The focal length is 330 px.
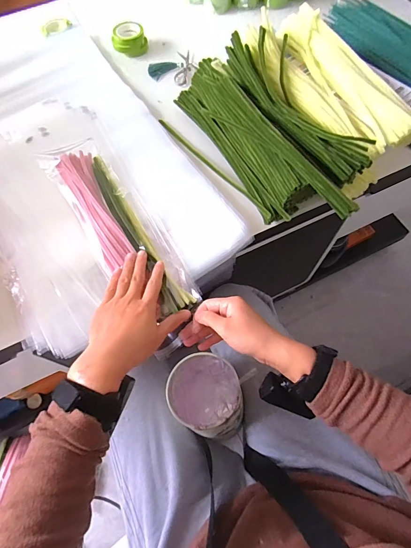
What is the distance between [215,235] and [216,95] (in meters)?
0.247

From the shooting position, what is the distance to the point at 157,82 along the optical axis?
2.095ft

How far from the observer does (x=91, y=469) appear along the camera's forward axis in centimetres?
30.0

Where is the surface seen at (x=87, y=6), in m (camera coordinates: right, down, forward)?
(-0.271, -0.614, 0.752)

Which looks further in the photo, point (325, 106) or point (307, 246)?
point (307, 246)

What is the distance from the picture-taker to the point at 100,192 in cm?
49.7

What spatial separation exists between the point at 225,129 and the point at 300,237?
43.3 cm

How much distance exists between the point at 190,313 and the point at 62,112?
1.484ft

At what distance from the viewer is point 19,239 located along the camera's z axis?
48.6cm

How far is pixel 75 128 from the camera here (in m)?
0.566

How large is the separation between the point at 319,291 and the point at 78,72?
0.852m

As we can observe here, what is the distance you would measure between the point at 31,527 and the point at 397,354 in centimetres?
103.7

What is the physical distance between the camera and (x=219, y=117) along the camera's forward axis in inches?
21.22

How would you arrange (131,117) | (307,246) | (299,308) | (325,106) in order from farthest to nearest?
1. (299,308)
2. (307,246)
3. (131,117)
4. (325,106)

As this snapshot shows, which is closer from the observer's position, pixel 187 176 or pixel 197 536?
pixel 197 536

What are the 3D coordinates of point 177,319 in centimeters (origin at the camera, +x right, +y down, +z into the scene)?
(-3.4, 5.5, 39.7)

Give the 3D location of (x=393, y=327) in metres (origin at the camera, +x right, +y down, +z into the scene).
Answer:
(0.595, 0.170, 1.037)

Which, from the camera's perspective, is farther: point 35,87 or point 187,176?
point 35,87

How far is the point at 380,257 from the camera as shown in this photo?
42.77 inches

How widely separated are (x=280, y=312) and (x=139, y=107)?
0.685 meters

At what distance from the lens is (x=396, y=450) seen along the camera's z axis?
0.334 meters

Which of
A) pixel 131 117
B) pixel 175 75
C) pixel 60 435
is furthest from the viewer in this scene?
pixel 175 75

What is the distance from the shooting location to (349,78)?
0.518 meters
